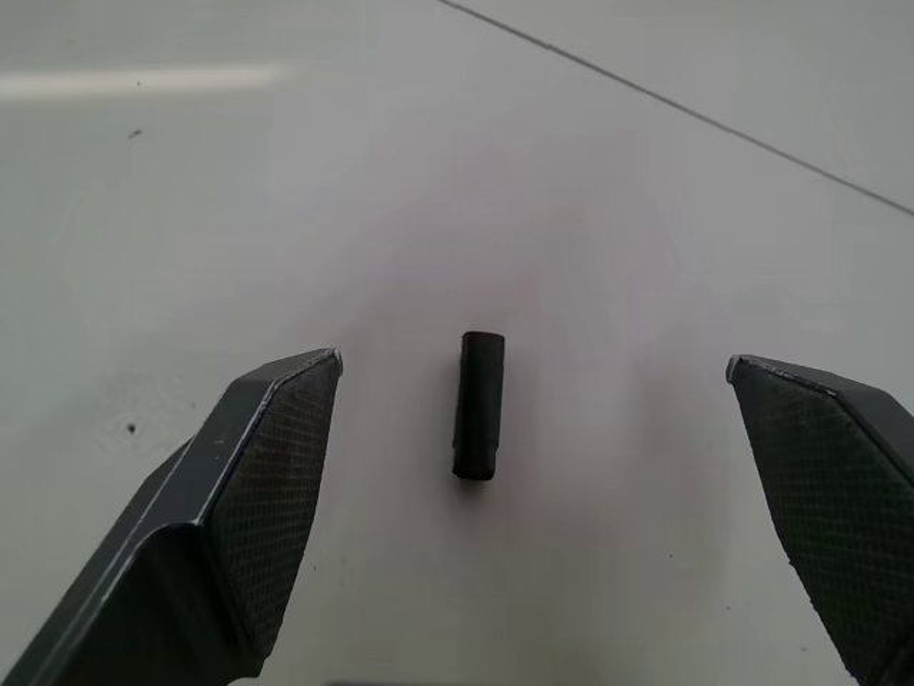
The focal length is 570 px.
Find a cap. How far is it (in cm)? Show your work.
Pixel: (479, 405)
Endpoints: (473, 479), (485, 332)
Size in the image = √((485 − 473)² + (479 − 332)²) = 147 px
True size ≈ 3.4 cm
Distance = focal length × true size ÷ size in the image = 570 × 3.4 ÷ 147 = 13.2 cm
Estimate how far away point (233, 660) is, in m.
0.066
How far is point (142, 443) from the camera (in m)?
0.122
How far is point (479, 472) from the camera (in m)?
0.117
